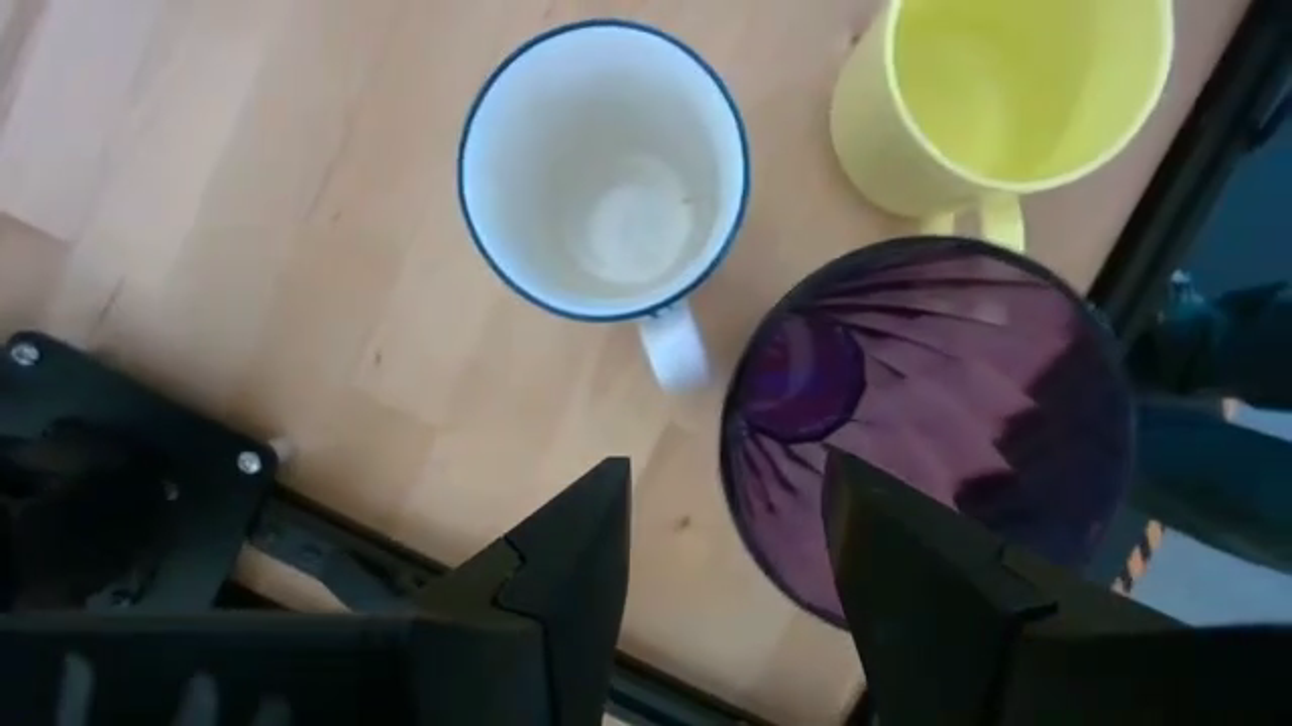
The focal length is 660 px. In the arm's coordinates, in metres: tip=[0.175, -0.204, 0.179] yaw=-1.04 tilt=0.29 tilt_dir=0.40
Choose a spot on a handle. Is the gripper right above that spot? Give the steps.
Handle: pixel (671, 331)
Going straight down, the gripper lands at: (659, 385)
Gap right in the image: about -0.001 m
Gap up in the image: about 0.025 m
Image right, in the arm's axes = (cos(yaw), sin(yaw)) = (cos(-1.04), sin(-1.04)) = (0.506, -0.862)
Image up, in the arm's axes = (-sin(yaw), cos(yaw)) = (0.862, 0.506)
Move = gap right * image right + gap up * image up = -0.001 * (0.506, -0.862) + 0.025 * (0.862, 0.506) = (0.021, 0.014) m
New position = tip + move = (0.175, -0.204) + (0.021, 0.014) = (0.196, -0.190) m
Distance to move = sqrt(0.021^2 + 0.014^2) = 0.025 m
Lined up (within 0.02 m)? 0.025 >= 0.02, so no
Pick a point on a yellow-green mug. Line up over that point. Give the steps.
Yellow-green mug: pixel (998, 91)
Going straight down, the gripper lands at: (659, 385)
Gap right in the image: about 0.133 m
Gap up in the image: about 0.119 m
Image right, in the arm's axes = (cos(yaw), sin(yaw)) = (cos(-1.04), sin(-1.04)) = (0.506, -0.862)
Image up, in the arm's axes = (-sin(yaw), cos(yaw)) = (0.862, 0.506)
Move = gap right * image right + gap up * image up = 0.133 * (0.506, -0.862) + 0.119 * (0.862, 0.506) = (0.170, -0.054) m
New position = tip + move = (0.175, -0.204) + (0.170, -0.054) = (0.345, -0.258) m
Distance to move = sqrt(0.170^2 + (-0.054)^2) = 0.178 m
Lined up before the move (within 0.02 m)? 0.178 >= 0.02, so no
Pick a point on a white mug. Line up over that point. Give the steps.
White mug: pixel (612, 198)
Going straight down, the gripper lands at: (659, 385)
Gap right in the image: about -0.021 m
Gap up in the image: about 0.083 m
Image right, in the arm's axes = (cos(yaw), sin(yaw)) = (cos(-1.04), sin(-1.04)) = (0.506, -0.862)
Image up, in the arm's axes = (-sin(yaw), cos(yaw)) = (0.862, 0.506)
Move = gap right * image right + gap up * image up = -0.021 * (0.506, -0.862) + 0.083 * (0.862, 0.506) = (0.061, 0.060) m
New position = tip + move = (0.175, -0.204) + (0.061, 0.060) = (0.236, -0.144) m
Distance to move = sqrt(0.061^2 + 0.060^2) = 0.086 m
Lined up before the move (within 0.02 m)? 0.086 >= 0.02, so no
